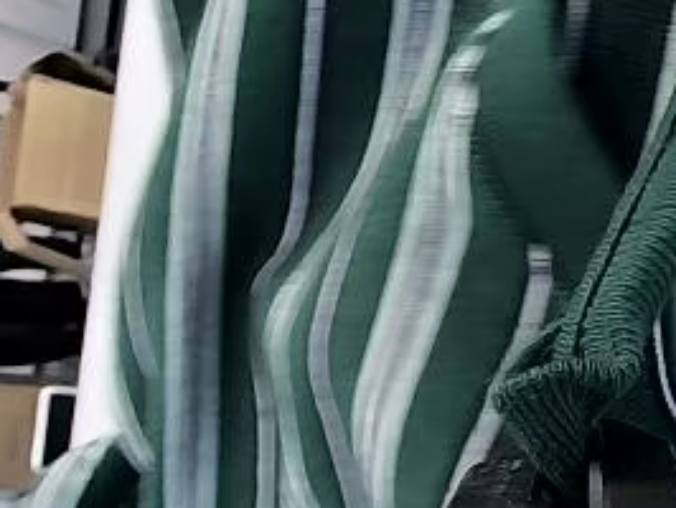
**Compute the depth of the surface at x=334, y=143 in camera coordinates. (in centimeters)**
approx. 18 cm

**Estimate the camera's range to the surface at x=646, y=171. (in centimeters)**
approx. 9 cm

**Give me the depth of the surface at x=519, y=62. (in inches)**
approx. 4 in

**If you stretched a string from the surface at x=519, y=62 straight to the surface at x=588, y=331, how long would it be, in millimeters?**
approx. 42 mm

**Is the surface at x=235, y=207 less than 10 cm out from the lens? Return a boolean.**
false

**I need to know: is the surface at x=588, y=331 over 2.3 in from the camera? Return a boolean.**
true

